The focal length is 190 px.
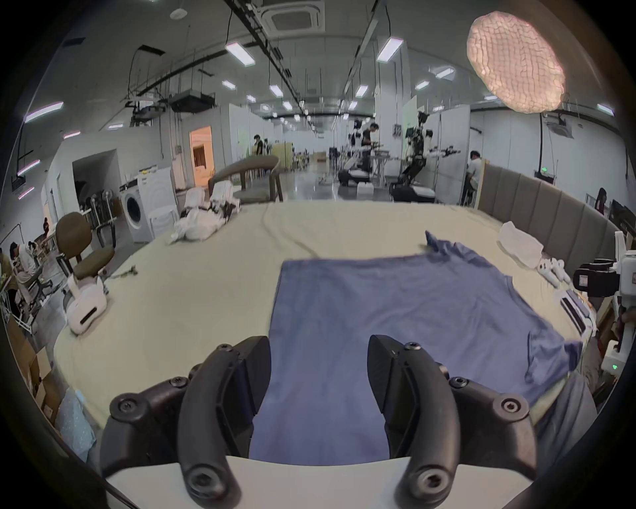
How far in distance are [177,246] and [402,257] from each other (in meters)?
0.799

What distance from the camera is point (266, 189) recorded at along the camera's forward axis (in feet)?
5.051

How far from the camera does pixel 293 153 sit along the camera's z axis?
6.721 metres

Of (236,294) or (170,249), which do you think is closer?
(236,294)

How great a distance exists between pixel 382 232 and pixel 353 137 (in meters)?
3.792

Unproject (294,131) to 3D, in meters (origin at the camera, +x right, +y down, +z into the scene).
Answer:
(-0.972, -4.985, 6.504)

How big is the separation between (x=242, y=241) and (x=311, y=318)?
0.417 m

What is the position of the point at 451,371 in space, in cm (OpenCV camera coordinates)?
(20.9, 18.3, 20.8)

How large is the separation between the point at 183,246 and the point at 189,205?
338mm

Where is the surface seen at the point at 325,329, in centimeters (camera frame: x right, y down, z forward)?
(1.2, 12.6, 30.0)

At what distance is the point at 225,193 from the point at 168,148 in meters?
7.372

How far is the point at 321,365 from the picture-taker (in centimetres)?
24.2

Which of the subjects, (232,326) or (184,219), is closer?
(232,326)

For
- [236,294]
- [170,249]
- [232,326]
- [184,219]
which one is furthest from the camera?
[184,219]

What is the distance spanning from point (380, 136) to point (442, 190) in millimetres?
3295

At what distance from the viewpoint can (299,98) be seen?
5984 mm

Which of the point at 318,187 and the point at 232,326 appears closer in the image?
the point at 232,326

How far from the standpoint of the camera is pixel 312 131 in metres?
6.593

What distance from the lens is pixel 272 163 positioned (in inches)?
61.25

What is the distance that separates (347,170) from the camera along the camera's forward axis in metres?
3.902

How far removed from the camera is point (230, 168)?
4.972 feet

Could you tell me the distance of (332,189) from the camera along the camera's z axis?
3902 mm

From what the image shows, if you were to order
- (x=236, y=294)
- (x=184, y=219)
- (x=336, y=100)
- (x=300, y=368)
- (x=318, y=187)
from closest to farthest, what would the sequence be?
(x=300, y=368)
(x=236, y=294)
(x=184, y=219)
(x=318, y=187)
(x=336, y=100)
